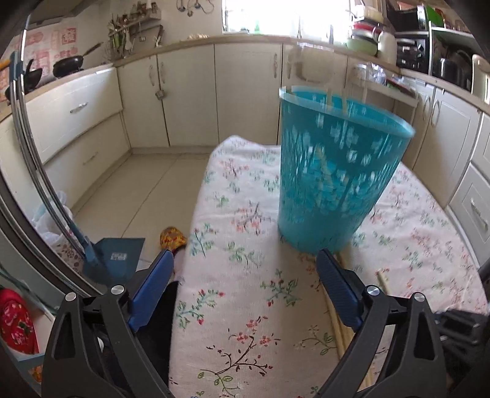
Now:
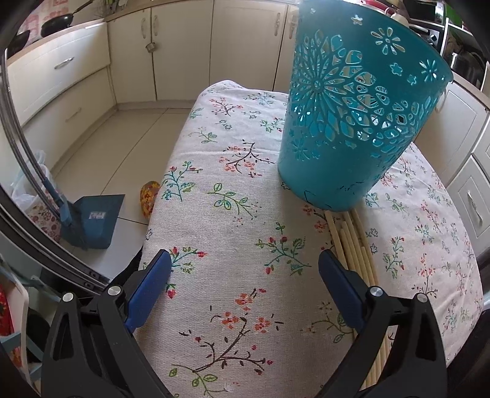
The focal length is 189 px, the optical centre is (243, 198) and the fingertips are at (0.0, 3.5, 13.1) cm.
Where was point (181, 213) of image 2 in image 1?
[205, 265]
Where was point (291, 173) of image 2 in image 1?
[286, 230]
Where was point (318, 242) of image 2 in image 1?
[308, 282]
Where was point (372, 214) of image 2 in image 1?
[358, 253]
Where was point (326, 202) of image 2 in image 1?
[315, 249]
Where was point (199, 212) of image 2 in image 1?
[218, 264]
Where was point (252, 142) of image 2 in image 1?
[257, 203]
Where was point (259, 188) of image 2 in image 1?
[262, 243]
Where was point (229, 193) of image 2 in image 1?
[240, 248]
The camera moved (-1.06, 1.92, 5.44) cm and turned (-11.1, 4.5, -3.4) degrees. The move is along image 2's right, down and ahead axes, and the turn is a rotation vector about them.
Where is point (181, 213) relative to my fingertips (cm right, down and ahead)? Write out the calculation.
In image 1: (205, 265)
Lens distortion: too large to triangulate
Depth ≈ 14.0 cm
Right of the camera ≈ -4.9 cm
Down from the camera ≈ 1.1 cm
From the fingertips = (right, down, depth) - fingertips = (-4.9, 1.1, 14.0) - (0.0, 3.5, 13.1) = (-4.9, -2.4, 0.9) cm
Between the fingers? no
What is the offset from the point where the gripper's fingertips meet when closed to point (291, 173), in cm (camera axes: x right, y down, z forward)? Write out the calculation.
In image 1: (286, 230)
Lens distortion: small
With the camera's turn undone = (286, 230) rotated by (11.1, -4.5, 3.4) degrees = (269, 195)
Parallax in x = 269 - 291 = -22 px
Pixels from centre = 269 - 243 = 26 px
Depth = (focal length * move right - pixels from centre * move ahead) / parallax = (189 * (-1.06) - 26 * 5.44) / (-22) = (-200.34 - 141.44) / (-22) = -341.78 / (-22) = 15.5 cm
Right of the camera ≈ 4.0 cm
Down from the camera ≈ -2.2 cm
From the fingertips = (right, down, depth) - fingertips = (4.0, -2.2, 15.5) - (0.0, 3.5, 13.1) = (4.0, -5.7, 2.4) cm
Between the fingers? no
